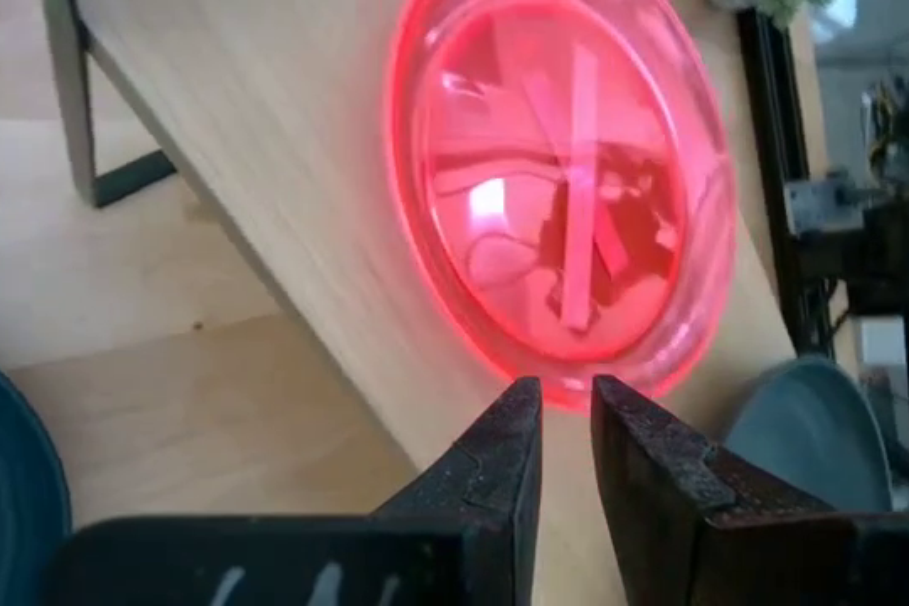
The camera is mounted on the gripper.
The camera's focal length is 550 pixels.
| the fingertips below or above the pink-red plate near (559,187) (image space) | below |
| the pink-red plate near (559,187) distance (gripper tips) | 0.098 metres |
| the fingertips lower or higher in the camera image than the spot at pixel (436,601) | higher |
